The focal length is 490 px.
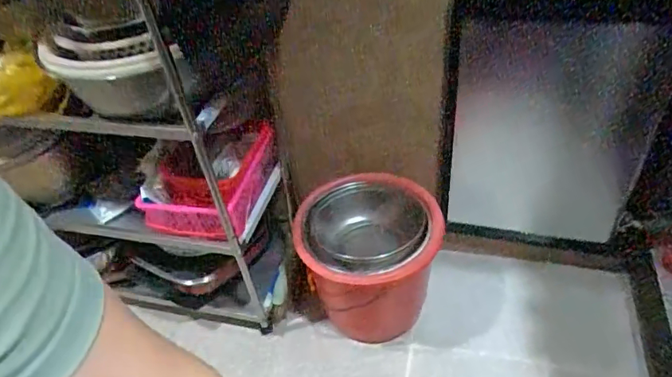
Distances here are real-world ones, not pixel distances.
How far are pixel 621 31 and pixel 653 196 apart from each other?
15.67 inches

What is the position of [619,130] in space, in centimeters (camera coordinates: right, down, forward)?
(59.3, -12.1, 102.4)

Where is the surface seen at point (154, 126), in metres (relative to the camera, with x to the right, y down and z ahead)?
(-0.300, -0.102, 0.812)

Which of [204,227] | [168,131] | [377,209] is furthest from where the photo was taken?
[377,209]

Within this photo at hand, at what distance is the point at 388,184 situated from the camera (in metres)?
1.125

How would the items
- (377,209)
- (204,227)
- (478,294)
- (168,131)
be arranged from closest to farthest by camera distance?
(168,131) < (204,227) < (377,209) < (478,294)

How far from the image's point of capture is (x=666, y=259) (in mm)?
1059

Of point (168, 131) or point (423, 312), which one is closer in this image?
point (168, 131)

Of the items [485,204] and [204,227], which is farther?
[485,204]

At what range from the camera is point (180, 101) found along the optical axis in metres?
0.793

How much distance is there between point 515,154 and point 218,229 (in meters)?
0.720

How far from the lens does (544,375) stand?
1114mm

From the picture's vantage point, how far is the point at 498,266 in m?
1.308

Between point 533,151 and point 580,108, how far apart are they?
0.528 feet

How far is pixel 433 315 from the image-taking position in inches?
48.12

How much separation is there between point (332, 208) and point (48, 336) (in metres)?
0.958

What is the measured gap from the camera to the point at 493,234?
1.304 meters

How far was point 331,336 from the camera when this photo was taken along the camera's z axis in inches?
48.40

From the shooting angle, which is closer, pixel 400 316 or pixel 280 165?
pixel 280 165

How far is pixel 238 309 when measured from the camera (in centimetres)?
123.5

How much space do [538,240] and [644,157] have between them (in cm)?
32.8

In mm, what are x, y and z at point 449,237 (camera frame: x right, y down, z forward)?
(309, 133, 1334)

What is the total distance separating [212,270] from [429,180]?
0.550 metres
